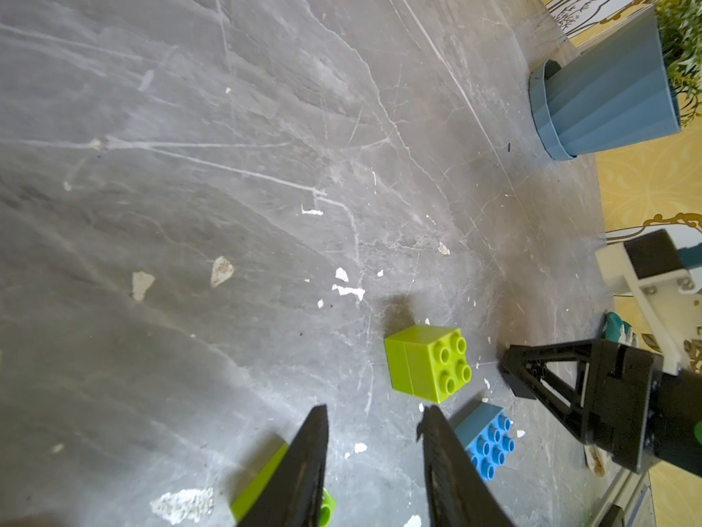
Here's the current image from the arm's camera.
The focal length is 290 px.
**Is the spot at pixel <697, 143> out past 26 centimetres from the camera?**
yes

**Is the spot at pixel <306, 148> out past 37 centimetres from the camera?**
no

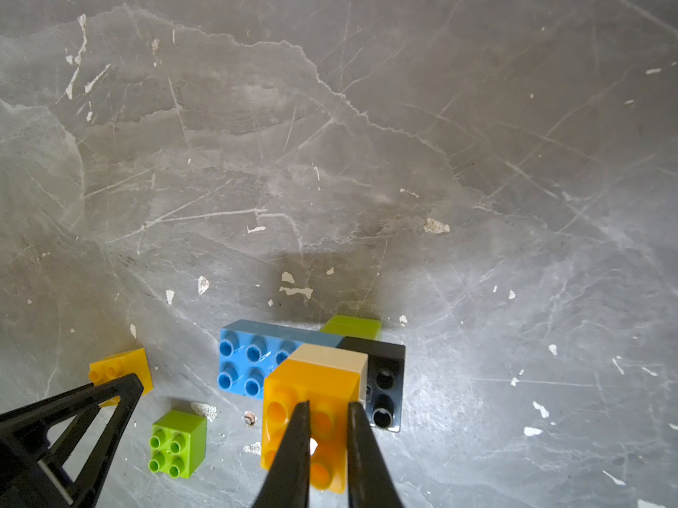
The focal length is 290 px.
**Is the spot at pixel <527, 276> out past 11 centimetres from the camera?**
yes

**Is the spot at pixel <48, 339> out past 10 centimetres from the camera?**
yes

